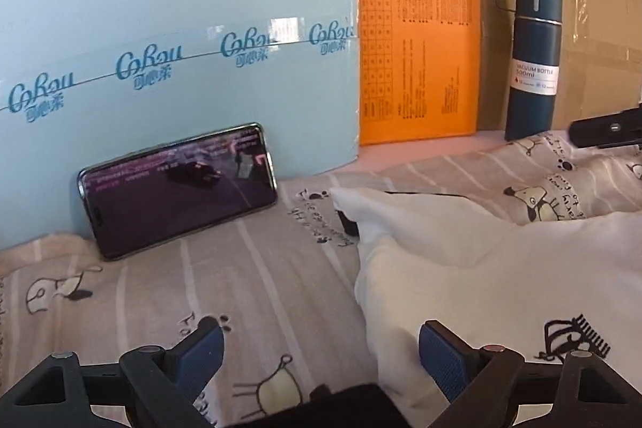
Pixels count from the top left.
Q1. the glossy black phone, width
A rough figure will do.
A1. 7 cm.

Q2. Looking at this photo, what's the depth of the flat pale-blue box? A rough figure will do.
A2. 24 cm.

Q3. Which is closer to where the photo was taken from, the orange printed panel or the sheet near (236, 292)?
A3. The sheet.

